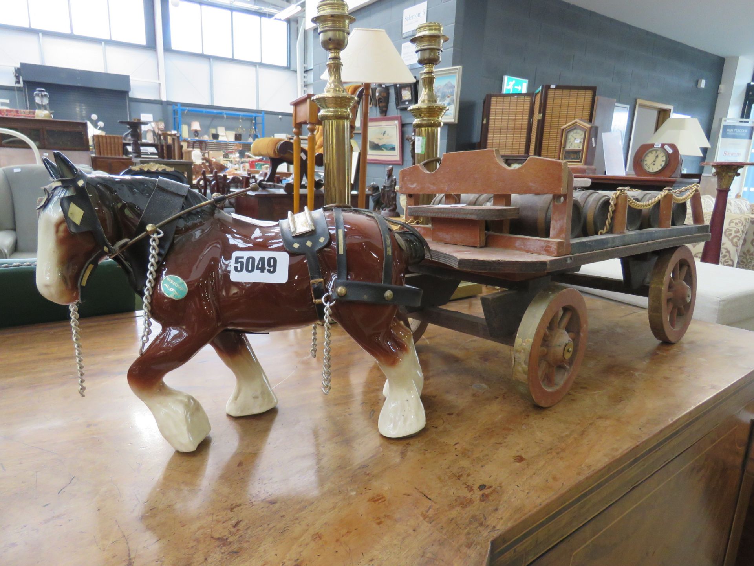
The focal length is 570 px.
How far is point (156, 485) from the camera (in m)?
0.41
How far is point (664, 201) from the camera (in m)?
0.64
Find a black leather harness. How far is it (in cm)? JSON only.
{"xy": [341, 274], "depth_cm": 43.9}
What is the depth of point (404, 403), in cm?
48.4
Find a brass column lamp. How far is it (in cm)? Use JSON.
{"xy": [428, 99], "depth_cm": 72.7}
